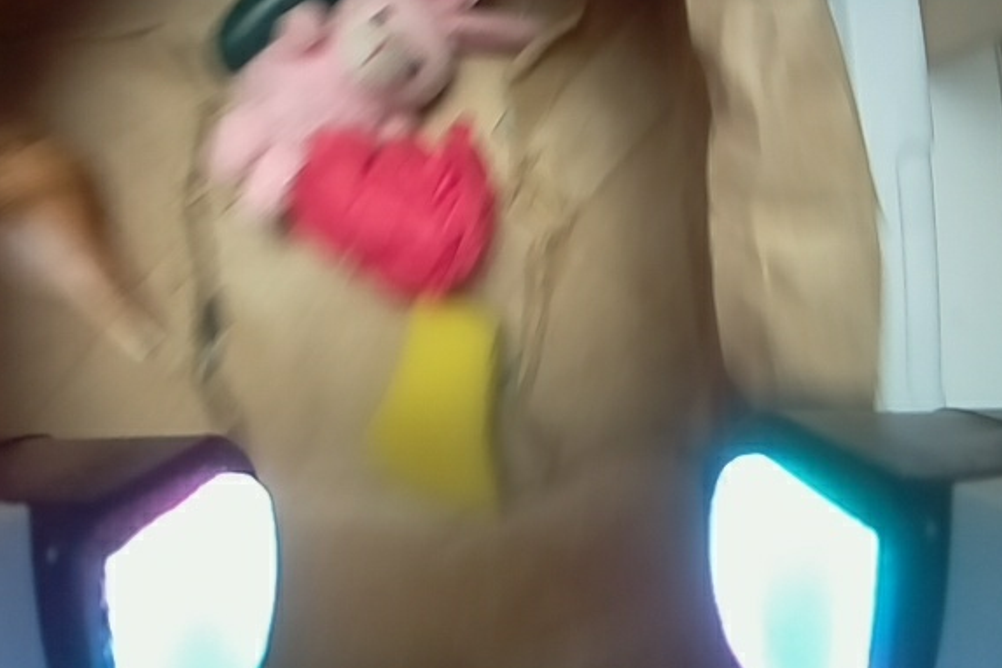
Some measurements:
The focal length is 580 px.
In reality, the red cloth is 5 cm wide.
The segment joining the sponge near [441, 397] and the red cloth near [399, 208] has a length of 6 cm.
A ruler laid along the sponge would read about 6 cm.
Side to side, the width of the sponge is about 3 cm.
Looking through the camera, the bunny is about 16 cm away.
